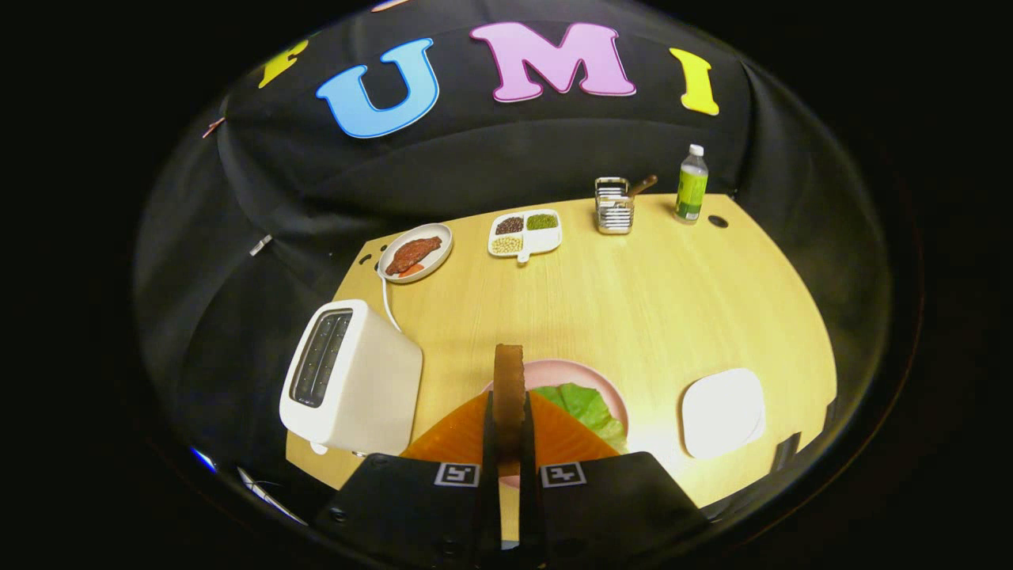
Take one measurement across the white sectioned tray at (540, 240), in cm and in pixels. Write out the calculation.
True size: about 16.3 cm
Edge pixels: (487, 241), (562, 232)
Apparent size = sqrt((562 - 487)^2 + (241 - 232)^2) = 76 px
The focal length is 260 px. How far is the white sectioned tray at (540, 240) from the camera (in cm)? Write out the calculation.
Depth = focal length * true size / apparent size = 260 * 16.3 / 76 = 55.8 cm
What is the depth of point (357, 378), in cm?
23.2
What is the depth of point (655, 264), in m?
0.425
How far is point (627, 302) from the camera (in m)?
0.388
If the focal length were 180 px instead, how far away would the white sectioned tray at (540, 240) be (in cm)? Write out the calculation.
Depth = focal length * true size / apparent size = 180 * 16.3 / 76 = 38.6 cm
